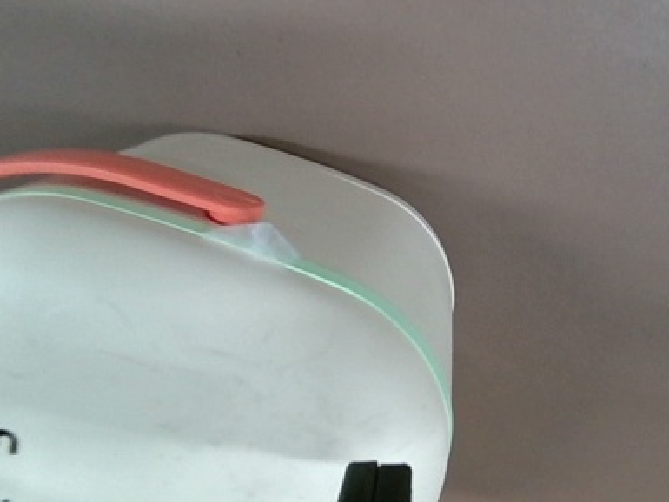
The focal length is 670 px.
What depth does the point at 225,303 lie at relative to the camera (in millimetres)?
199

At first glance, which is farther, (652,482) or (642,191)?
(652,482)

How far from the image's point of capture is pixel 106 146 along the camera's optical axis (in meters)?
0.379

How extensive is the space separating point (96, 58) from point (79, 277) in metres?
0.199

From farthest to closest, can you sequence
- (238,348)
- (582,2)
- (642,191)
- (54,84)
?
(54,84) > (642,191) > (582,2) > (238,348)

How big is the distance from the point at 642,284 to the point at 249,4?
24.9 centimetres

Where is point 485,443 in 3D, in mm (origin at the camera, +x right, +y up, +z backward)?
(91, -116, -393)

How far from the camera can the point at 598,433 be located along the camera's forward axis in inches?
14.78

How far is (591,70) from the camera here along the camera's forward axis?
1.026ft

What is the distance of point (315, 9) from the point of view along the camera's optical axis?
1.089ft

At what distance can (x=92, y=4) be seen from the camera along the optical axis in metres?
0.355

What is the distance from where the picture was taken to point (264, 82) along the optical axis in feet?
1.145

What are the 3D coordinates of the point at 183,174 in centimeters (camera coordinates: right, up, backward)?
(-4.9, 2.5, -22.9)

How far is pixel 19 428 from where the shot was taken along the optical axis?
0.214 m

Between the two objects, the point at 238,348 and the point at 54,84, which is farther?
the point at 54,84

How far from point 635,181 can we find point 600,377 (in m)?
0.115

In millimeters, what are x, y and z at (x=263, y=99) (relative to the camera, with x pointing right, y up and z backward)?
(-35, 78, -352)

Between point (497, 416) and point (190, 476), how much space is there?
228 millimetres

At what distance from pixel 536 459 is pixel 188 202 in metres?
0.277

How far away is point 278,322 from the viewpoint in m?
0.198

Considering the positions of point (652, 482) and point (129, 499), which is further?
point (652, 482)

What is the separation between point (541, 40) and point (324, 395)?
0.212 metres

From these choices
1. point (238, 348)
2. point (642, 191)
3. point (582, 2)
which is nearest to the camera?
point (238, 348)
